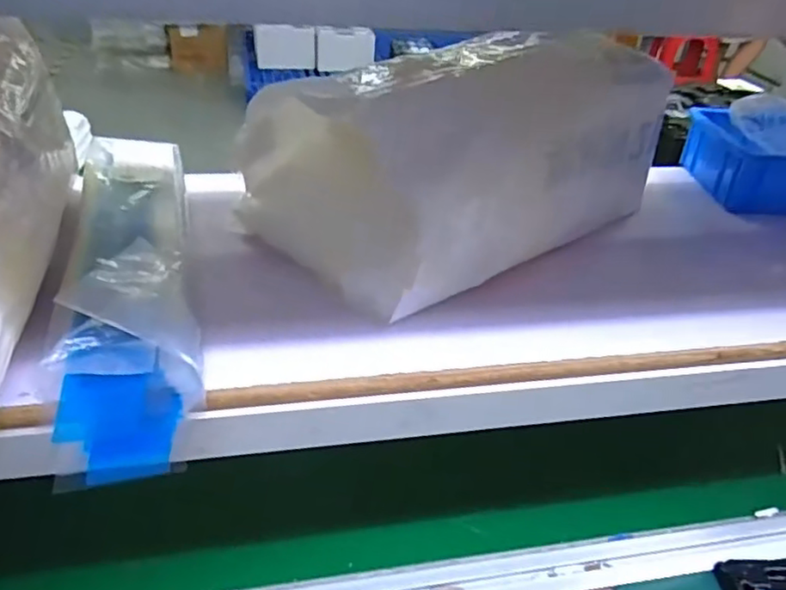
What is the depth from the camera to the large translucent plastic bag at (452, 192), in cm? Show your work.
Edges: (235, 212), (664, 113)
Real span across the line of sight ≈ 37.8 cm
Apparent span = √((664 - 235)² + (212 - 113)²) = 440 px
Focal length ≈ 620 px
Distance from the camera = focal length · real span / apparent span = 620 · 37.8 / 440 = 53.3 cm
